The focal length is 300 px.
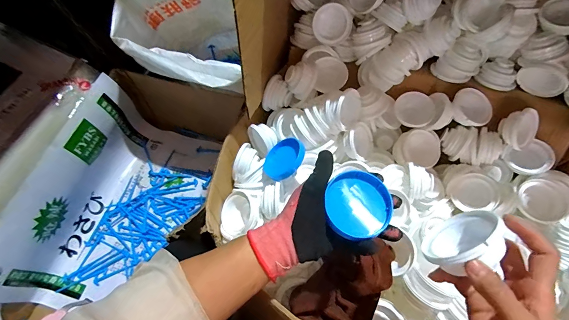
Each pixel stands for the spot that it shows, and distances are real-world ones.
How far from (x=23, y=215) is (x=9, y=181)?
0.074 metres

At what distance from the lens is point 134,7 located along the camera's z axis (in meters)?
0.761

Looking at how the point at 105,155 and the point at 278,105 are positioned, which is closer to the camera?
the point at 278,105

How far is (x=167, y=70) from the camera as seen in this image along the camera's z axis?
67.9 cm

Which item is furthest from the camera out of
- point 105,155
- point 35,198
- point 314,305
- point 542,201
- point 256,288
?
point 105,155

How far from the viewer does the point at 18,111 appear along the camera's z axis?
65.9 cm

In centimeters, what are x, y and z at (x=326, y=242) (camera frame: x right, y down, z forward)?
(4.7, 9.4, 34.2)

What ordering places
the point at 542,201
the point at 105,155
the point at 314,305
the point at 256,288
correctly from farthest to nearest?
1. the point at 105,155
2. the point at 542,201
3. the point at 314,305
4. the point at 256,288

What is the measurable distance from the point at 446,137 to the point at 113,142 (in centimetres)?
82.8

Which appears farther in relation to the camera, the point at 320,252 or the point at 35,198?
the point at 35,198

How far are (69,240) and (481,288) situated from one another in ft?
2.940

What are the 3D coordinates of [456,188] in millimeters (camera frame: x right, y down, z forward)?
(315, 52, 551)

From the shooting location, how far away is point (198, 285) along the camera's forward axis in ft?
1.041

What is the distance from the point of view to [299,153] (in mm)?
501

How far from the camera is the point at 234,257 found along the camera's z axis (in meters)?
0.330

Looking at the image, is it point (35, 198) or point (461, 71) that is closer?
point (461, 71)

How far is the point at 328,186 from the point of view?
0.364m

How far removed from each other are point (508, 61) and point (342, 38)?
315 millimetres

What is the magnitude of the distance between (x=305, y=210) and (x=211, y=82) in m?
0.472

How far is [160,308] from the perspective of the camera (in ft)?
0.986

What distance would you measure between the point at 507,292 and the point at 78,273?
2.930 ft

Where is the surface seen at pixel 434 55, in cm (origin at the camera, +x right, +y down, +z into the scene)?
(29.0, -20.3, 58.5)

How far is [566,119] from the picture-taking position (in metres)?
0.543
